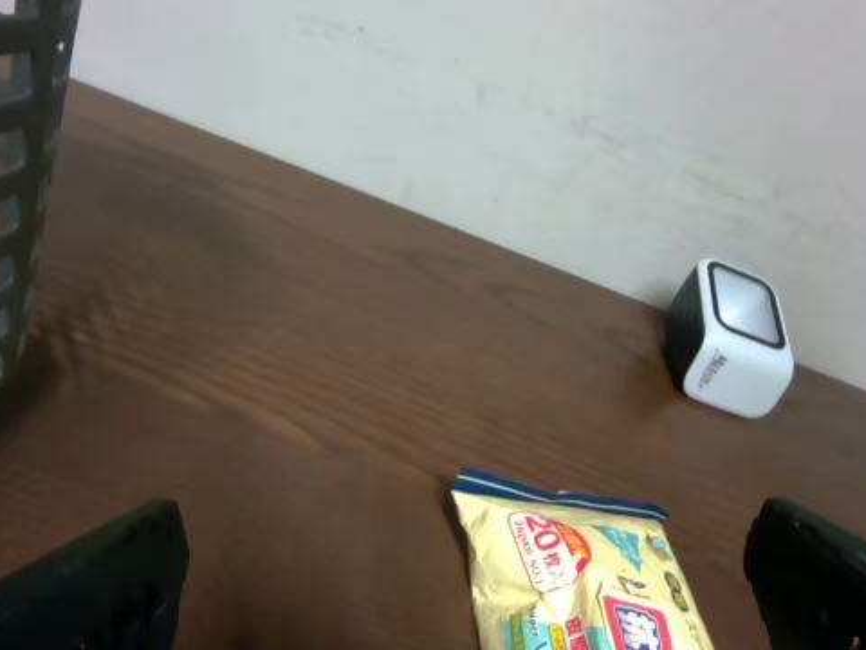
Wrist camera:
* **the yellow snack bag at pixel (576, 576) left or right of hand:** Right
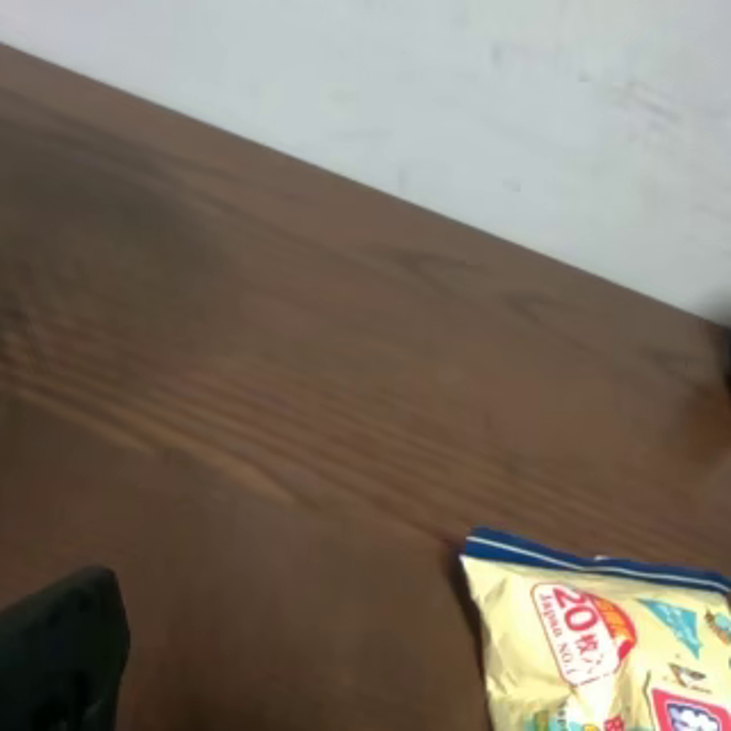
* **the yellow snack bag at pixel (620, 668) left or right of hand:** Right
